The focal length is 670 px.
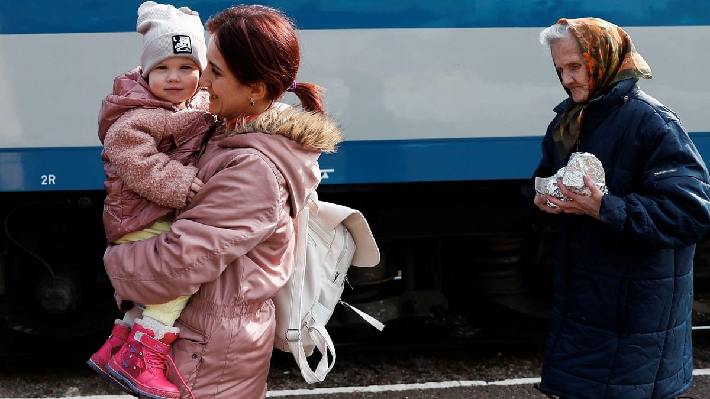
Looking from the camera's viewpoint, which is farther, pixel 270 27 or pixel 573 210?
pixel 573 210

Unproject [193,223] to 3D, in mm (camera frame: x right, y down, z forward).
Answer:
(-358, 53, 1485)

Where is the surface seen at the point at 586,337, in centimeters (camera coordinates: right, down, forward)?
(71, 42, 204)

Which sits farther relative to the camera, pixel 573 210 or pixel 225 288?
pixel 573 210

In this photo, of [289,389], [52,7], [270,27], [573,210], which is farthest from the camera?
[289,389]

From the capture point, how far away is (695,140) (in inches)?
126

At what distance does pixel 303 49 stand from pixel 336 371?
175cm

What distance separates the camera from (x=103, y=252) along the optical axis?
3629 millimetres

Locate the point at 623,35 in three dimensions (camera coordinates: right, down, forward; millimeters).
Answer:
(791, -485, 1971)

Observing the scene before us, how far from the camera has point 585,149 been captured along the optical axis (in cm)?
203

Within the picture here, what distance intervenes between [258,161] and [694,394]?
281cm

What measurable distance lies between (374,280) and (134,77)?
88.7 inches

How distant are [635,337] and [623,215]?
0.39 m

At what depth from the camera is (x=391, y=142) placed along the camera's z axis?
9.95 feet

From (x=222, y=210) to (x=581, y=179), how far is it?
1.04 meters

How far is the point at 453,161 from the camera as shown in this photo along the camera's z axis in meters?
3.09

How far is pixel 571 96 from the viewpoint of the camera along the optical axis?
2098mm

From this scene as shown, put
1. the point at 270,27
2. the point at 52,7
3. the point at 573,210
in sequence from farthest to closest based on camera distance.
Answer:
the point at 52,7
the point at 573,210
the point at 270,27

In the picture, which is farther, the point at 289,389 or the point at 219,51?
the point at 289,389

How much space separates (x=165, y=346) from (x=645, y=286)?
4.43 feet

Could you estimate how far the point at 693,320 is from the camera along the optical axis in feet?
14.3

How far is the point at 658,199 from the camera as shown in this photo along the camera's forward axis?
1845 mm

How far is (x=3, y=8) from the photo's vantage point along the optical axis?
2797 millimetres
